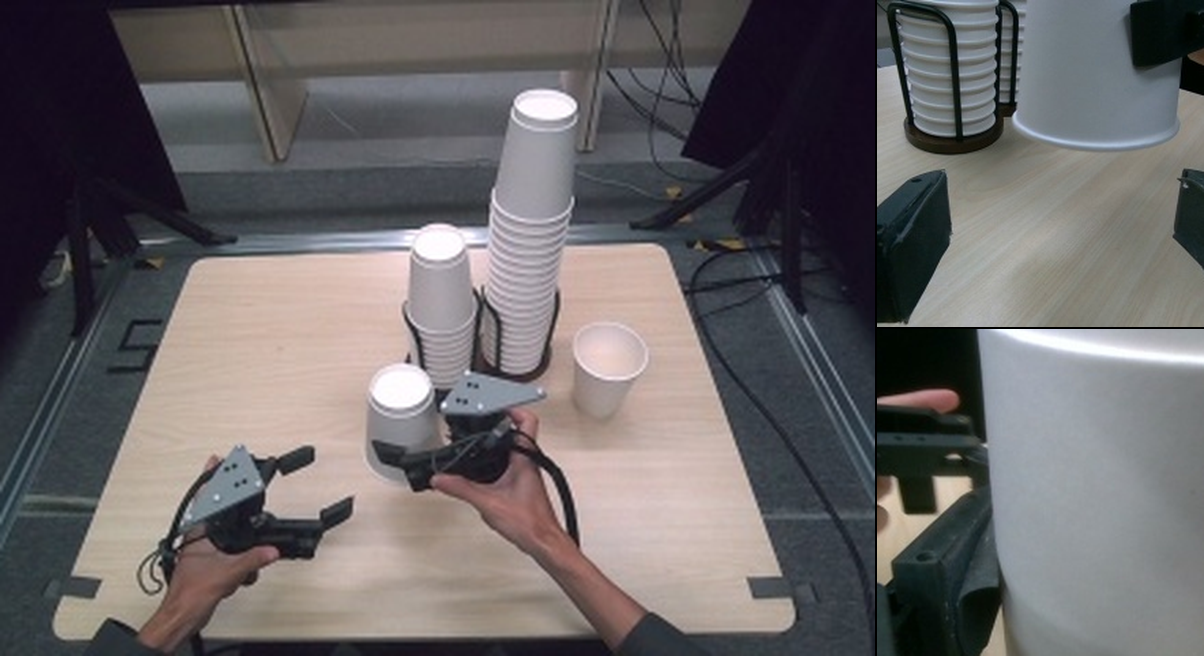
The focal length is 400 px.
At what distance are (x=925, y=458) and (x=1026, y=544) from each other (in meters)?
0.16

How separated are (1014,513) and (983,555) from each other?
23 millimetres

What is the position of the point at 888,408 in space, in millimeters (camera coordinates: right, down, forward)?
(-78, -45, 226)

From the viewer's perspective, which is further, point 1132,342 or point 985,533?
point 985,533

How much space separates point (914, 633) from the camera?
7.2cm

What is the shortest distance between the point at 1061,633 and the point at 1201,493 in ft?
0.11

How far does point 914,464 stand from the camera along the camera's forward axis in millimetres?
214

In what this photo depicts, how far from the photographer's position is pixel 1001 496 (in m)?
0.06

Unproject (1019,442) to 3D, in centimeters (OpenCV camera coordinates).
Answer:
(-0.3, -0.7, 5.4)

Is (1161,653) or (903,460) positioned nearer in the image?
(1161,653)

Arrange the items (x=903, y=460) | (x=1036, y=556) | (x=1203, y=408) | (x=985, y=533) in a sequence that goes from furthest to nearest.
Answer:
(x=903, y=460) > (x=985, y=533) > (x=1036, y=556) > (x=1203, y=408)

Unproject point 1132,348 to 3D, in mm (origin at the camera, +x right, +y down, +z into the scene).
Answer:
(10, -15, 40)

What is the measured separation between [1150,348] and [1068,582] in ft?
0.11

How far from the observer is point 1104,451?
0.147 feet

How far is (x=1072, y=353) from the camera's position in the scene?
0.139ft

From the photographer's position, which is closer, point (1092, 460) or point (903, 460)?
point (1092, 460)

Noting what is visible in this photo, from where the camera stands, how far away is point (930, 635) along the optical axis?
73 mm

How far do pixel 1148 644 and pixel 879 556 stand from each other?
0.34 metres

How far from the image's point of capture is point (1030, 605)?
0.215ft

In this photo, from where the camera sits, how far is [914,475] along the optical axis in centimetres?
21.7

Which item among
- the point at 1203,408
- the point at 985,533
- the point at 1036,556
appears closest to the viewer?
the point at 1203,408

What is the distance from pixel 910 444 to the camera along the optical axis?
0.692ft
